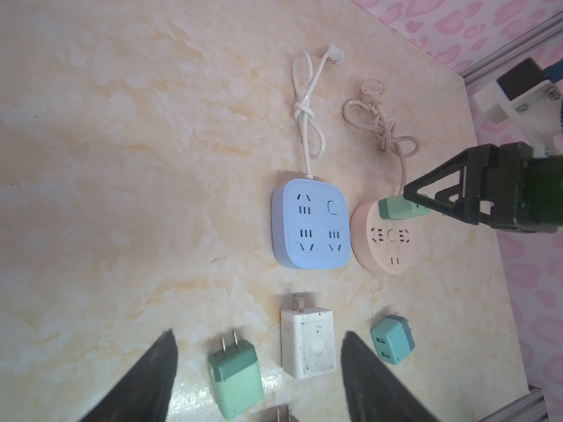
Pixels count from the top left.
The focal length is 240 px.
> Packing a shelf left to right in the order shown in the photo, does the light green charger at pixel (x=237, y=380) go in before or after the teal charger at pixel (x=392, y=340)?
(a) after
(b) before
(b) before
> For 'the gripper does not have the teal charger at pixel (x=392, y=340) on its ___ side' to be inaccurate in the camera view, which word goes in the blank, right or left?
(a) left
(b) right
(b) right
